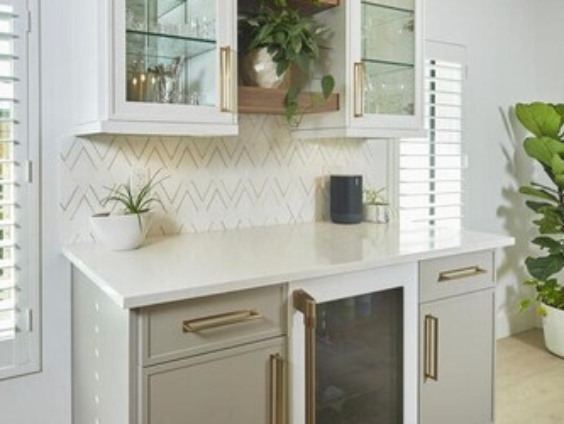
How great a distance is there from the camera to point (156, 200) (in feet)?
7.08

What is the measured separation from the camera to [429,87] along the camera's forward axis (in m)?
3.18

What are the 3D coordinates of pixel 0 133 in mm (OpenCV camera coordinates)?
(-968, -272, 1885)

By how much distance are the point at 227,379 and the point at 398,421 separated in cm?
78

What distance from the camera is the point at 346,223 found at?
8.40ft

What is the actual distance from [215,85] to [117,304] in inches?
31.8

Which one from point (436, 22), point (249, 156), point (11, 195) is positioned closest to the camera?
point (11, 195)

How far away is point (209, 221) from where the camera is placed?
7.52ft

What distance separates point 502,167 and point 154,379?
286cm

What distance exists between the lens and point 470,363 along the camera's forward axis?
7.11 ft

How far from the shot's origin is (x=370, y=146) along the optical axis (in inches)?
113

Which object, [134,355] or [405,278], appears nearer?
[134,355]

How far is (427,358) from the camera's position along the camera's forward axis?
2023mm

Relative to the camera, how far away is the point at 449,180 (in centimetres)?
331

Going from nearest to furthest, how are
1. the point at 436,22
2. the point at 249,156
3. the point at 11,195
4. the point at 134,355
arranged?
the point at 134,355
the point at 11,195
the point at 249,156
the point at 436,22

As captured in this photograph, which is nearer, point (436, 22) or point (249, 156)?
point (249, 156)

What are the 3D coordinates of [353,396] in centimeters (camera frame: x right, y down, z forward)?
(24, 63, 193)

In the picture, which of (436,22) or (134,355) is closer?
(134,355)

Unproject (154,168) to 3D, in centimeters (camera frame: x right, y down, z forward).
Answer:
(-50, -17, 215)

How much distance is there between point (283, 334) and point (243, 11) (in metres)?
1.31

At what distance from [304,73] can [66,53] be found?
92 centimetres

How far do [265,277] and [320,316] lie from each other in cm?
32

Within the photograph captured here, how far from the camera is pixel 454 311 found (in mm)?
2103
